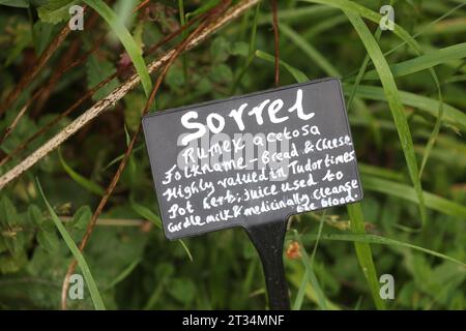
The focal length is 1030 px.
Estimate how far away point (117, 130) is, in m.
0.666
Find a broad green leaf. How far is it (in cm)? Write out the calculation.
Position in the image: (394, 103)
Edge pixels: (352, 12), (425, 221)
Size in pixels = sqrt((425 - 352)**2 + (221 - 12)**2) = 221 px
Physical size ~ 11.2 cm
Distance = focal length * physical size / size in pixels = 1030 * 11.2 / 221 = 52.2 cm
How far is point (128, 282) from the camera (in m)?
0.668
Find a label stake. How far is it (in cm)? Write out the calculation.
Position in the image: (272, 261)
Edge pixels: (266, 223), (281, 309)
Size in pixels = sqrt((281 - 266)**2 + (309 - 223)**2) = 87 px
Physical size ~ 4.4 cm
Distance = focal length * physical size / size in pixels = 1030 * 4.4 / 87 = 52.1 cm
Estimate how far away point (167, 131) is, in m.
0.513
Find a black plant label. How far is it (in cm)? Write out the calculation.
Position in the image: (253, 157)
Edge pixels: (153, 178), (350, 139)
Size in pixels = sqrt((350 - 153)**2 + (178 - 139)**2) = 201 px
Physical size ~ 10.0 cm
Distance = focal length * physical size / size in pixels = 1030 * 10.0 / 201 = 51.2 cm
